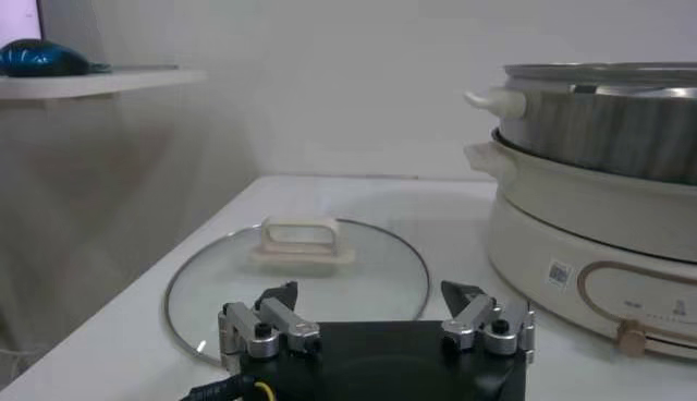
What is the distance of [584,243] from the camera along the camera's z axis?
293 mm

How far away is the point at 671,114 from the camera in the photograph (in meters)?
0.232

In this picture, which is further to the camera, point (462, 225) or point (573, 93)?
point (462, 225)

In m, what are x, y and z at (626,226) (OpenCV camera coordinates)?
(0.208, 0.017, 0.268)

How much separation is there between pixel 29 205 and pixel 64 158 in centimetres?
18.2

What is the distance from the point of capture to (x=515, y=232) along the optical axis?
0.357m

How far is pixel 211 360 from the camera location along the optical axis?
290 millimetres

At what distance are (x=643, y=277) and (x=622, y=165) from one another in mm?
88

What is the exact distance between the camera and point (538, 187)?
32.0cm

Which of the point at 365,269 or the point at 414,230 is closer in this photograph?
the point at 365,269

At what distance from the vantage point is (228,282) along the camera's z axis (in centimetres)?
39.0

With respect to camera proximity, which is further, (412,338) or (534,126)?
(534,126)

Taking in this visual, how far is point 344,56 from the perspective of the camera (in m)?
0.651

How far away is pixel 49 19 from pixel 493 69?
2.772ft

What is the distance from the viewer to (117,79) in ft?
1.348

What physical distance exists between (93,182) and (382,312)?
80.0 centimetres

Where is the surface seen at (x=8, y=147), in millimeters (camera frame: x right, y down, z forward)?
(-784, -128, 809)
